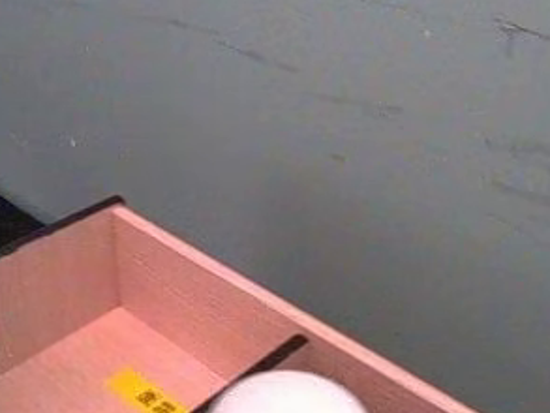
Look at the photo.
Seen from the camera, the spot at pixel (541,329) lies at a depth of 0.31 m.
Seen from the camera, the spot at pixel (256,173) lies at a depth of 0.39 m.
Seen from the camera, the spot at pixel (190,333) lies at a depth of 0.31 m.
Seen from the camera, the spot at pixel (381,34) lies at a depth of 0.31 m.
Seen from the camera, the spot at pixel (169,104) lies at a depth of 0.41 m.
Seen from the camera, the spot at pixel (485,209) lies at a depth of 0.31 m.
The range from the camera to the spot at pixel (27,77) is 0.49 m.
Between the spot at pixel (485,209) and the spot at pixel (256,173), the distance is 0.13 m.
